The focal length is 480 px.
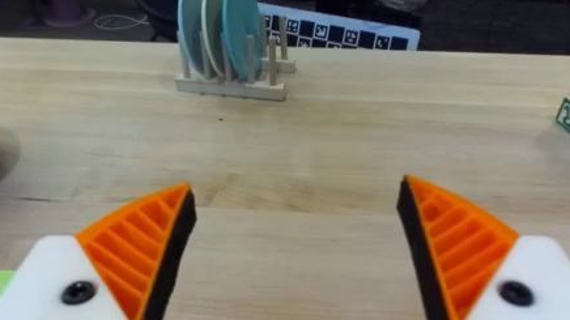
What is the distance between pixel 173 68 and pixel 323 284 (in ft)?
1.21

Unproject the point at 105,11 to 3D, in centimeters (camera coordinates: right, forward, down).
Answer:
(-115.2, 307.0, -95.6)

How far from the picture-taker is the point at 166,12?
6.055ft

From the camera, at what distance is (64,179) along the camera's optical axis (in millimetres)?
436

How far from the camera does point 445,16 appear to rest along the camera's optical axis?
9.905 feet

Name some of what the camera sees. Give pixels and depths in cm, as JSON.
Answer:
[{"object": "plate rack", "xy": [233, 88], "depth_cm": 54.2}]

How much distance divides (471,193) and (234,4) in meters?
0.30

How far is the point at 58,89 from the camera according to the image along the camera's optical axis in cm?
56.2

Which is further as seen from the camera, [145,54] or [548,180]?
[145,54]

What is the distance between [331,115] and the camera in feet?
1.70

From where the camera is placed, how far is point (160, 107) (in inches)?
20.89

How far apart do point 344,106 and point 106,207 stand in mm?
271

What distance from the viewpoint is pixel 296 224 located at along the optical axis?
0.39 metres

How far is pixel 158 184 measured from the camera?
1.410 ft

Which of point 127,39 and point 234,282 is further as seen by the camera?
point 127,39

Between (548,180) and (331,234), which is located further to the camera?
(548,180)

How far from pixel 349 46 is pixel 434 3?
6.345 feet

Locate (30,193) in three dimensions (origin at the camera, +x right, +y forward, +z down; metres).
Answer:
(-0.223, 0.420, 0.030)
